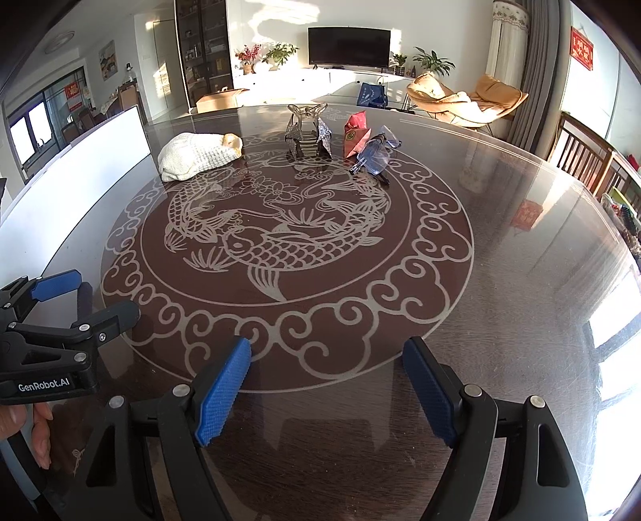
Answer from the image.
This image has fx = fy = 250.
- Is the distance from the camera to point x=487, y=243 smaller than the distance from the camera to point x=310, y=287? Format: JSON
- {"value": false}
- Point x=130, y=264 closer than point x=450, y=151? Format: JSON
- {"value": true}
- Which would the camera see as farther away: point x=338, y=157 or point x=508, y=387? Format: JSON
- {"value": "point x=338, y=157"}
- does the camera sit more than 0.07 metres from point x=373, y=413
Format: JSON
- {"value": true}
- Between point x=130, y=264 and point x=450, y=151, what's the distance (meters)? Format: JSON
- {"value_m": 0.396}
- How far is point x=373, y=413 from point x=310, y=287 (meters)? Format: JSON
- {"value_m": 0.078}
